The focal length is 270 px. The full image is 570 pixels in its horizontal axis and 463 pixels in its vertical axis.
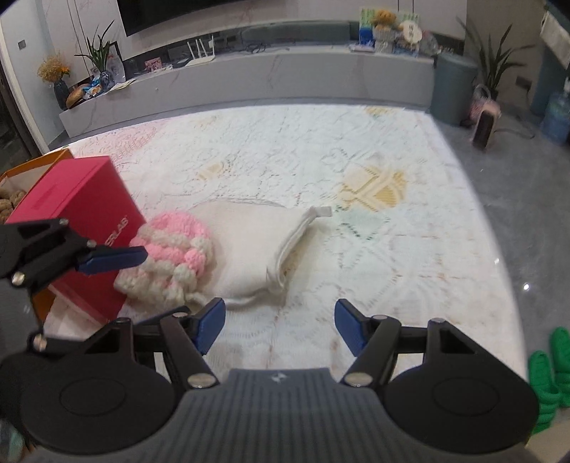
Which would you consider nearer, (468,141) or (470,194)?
(470,194)

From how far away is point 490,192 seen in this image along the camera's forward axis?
81.5 centimetres

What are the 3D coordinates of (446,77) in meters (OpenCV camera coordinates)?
(0.857, -0.855, 0.993)

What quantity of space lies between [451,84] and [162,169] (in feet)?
4.658

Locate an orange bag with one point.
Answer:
[36, 167]

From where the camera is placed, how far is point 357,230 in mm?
257

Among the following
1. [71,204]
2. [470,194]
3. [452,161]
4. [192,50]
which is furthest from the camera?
[192,50]

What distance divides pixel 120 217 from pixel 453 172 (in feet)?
1.314

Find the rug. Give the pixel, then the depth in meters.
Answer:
[356,160], 0.329 meters

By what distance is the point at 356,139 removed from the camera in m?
0.363

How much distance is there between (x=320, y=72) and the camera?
1.310 m

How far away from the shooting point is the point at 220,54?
4.758ft

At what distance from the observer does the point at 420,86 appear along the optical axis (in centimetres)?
121.3

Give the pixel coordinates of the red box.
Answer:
(75,228)

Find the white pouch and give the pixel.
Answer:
[249,249]

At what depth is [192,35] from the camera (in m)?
1.379

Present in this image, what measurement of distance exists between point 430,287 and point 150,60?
2297 millimetres

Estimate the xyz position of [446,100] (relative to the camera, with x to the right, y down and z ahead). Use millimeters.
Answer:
(885, -758, 1087)

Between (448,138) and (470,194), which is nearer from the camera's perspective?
(470,194)

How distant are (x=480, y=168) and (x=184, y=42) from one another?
1.990 m

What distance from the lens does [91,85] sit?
1591 mm
